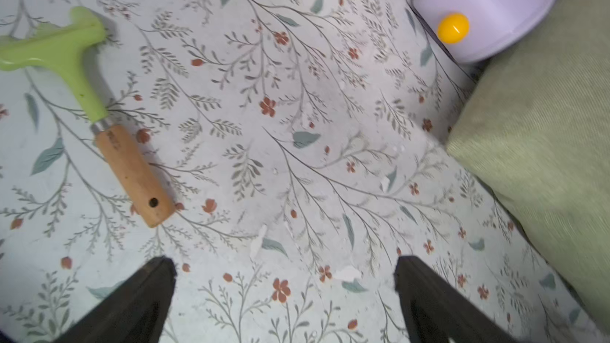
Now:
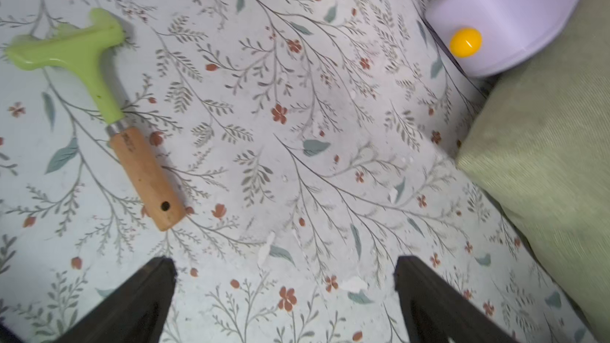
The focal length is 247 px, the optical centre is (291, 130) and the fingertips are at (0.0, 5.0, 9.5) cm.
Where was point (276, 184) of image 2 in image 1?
[266, 177]
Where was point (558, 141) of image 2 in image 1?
[545, 122]
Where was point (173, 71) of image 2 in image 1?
[158, 68]
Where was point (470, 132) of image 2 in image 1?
[460, 118]
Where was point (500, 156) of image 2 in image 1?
[488, 140]
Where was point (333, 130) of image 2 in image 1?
[323, 121]
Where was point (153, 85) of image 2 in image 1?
[138, 82]
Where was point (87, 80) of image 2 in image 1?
[69, 79]
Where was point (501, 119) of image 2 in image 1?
[489, 103]
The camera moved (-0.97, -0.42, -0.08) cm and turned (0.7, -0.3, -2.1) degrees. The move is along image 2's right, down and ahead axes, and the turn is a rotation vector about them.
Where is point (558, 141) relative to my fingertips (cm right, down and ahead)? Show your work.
In image 1: (545, 122)
Lens distortion: small
Corrected for the turn = (545, 122) rotated by (-0.7, 0.3, 2.1) degrees = (548, 134)
Disparity in x = 548 - 558 = -10 px
Pixels from centre = 548 - 291 = 257 px
Depth = (focal length · move right - pixels from centre · move ahead) / disparity = (247 · (-0.97) - 257 · (-0.08)) / (-10) = (-239.59 - (-20.56)) / (-10) = -219.03 / (-10) = 21.9 cm
Right of the camera = (x - centre x) · depth / focal length = (558 - 291) · 21.9 / 247 = 23.7 cm
Down from the camera = (y - centre y) · depth / focal length = (141 - 130) · 21.9 / 247 = 1.0 cm
From the fingertips = (right, down, depth) - fingertips = (23.7, 1.0, 21.9) - (0.0, 5.0, 9.5) = (23.7, -4.0, 12.4) cm
Between the fingers? no
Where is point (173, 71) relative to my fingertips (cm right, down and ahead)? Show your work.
In image 1: (158, 68)
Lens distortion: small
Corrected for the turn = (158, 68) rotated by (-0.7, 0.3, 2.1) degrees = (162, 67)
Disparity in x = 162 - 173 = -11 px
Pixels from centre = 162 - 291 = -129 px
Depth = (focal length · move right - pixels from centre · move ahead) / disparity = (247 · (-0.97) - (-129) · (-0.08)) / (-11) = (-239.59 - 10.32) / (-11) = -249.91 / (-11) = 22.7 cm
Right of the camera ≈ -10.8 cm
Down from the camera ≈ -5.1 cm
From the fingertips = (right, down, depth) - fingertips = (-10.8, -5.1, 22.7) - (0.0, 5.0, 9.5) = (-10.8, -10.1, 13.2) cm
Between the fingers? no
